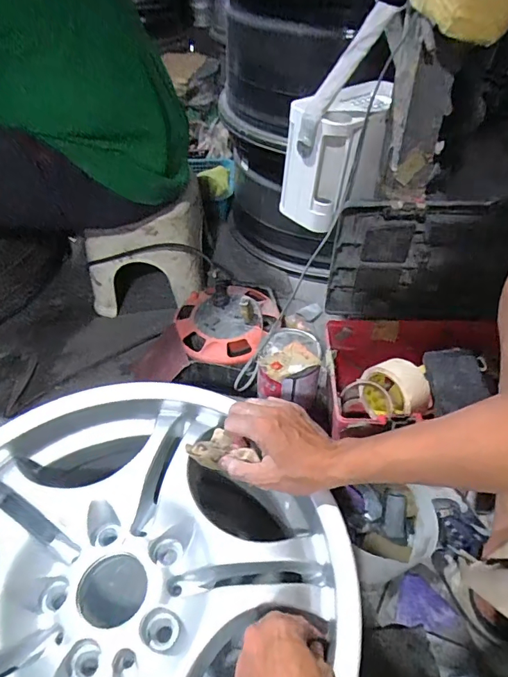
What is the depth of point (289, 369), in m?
0.691
